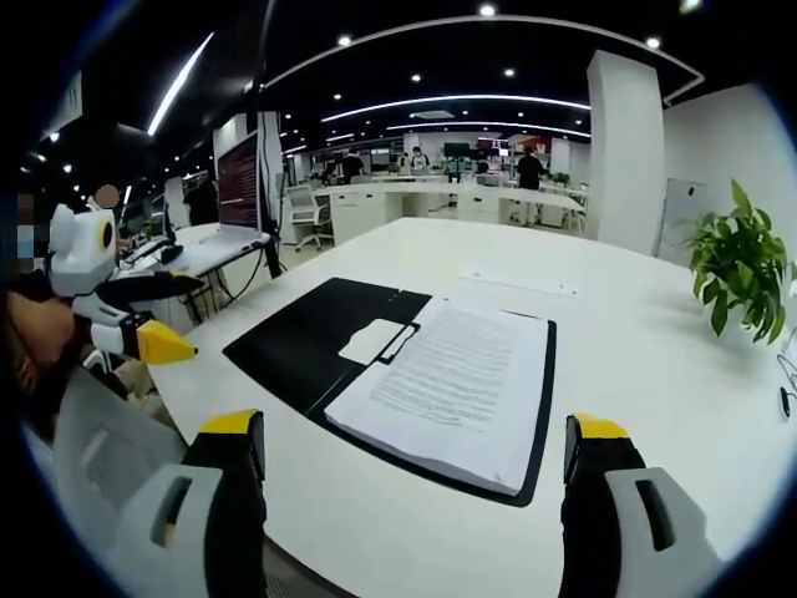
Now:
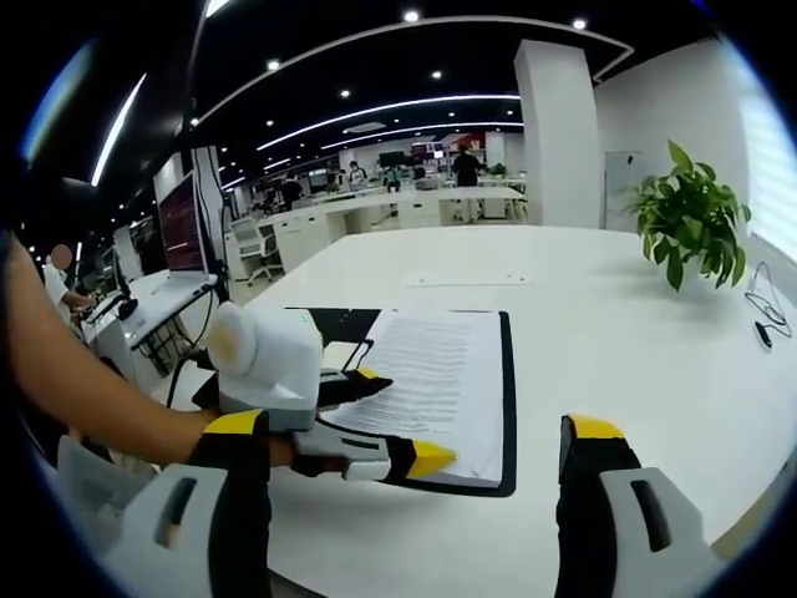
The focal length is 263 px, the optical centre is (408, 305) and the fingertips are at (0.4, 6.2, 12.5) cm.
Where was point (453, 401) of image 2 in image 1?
[492, 402]
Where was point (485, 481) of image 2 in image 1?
[505, 487]
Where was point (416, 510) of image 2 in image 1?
[433, 503]
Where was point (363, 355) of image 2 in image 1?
[407, 338]
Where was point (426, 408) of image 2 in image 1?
[463, 402]
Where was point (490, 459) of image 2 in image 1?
[515, 466]
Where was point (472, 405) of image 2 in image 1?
[509, 409]
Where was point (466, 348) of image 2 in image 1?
[511, 350]
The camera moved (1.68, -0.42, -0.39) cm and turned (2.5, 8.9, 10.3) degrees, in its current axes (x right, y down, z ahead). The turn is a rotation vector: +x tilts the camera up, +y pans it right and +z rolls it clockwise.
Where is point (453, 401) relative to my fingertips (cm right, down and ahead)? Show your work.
Same point in image 1: (492, 402)
Lens distortion: too large to triangulate
Depth by eye ≈ 27.7 cm
Right of the camera ≈ 5.0 cm
Down from the camera ≈ 10.7 cm
Offset = (right, down, depth) − fingertips = (5.0, 10.7, 27.7) − (0.4, 6.2, 12.5) = (4.6, 4.5, 15.2) cm
Would closing now pinch that exact spot? no
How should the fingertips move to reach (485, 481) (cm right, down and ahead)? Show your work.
Same point in image 1: (505, 487)
Lens distortion: too large to triangulate
Depth by eye ≈ 18.8 cm
Right of the camera ≈ 6.7 cm
Down from the camera ≈ 15.5 cm
Offset = (right, down, depth) − fingertips = (6.7, 15.5, 18.8) − (0.4, 6.2, 12.5) = (6.3, 9.3, 6.3) cm
Would closing now pinch that exact spot? no
